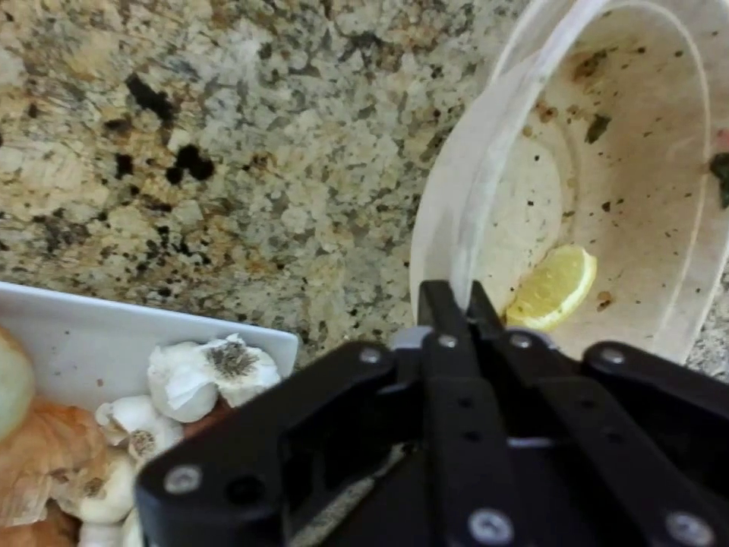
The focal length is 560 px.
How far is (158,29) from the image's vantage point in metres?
0.295

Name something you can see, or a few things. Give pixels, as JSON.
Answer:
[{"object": "lemon wedge", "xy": [553, 289]}]

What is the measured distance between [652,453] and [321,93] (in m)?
0.281

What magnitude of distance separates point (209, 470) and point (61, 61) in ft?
0.940

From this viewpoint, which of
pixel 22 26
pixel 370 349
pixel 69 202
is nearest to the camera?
pixel 370 349

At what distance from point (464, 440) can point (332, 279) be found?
288 mm

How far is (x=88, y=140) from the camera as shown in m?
0.312

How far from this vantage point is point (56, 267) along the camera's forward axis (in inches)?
13.25

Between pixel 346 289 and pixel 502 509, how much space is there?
309 millimetres

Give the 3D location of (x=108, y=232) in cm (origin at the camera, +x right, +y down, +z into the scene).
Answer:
(-15.4, -2.5, 33.4)

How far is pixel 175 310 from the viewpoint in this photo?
0.362m

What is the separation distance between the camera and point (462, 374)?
117mm

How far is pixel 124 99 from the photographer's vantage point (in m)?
0.306

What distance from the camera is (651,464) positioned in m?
0.081

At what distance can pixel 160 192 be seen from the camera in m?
0.330

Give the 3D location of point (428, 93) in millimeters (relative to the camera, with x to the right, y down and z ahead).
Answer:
(38, -108, 335)

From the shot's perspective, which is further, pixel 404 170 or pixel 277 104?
pixel 404 170
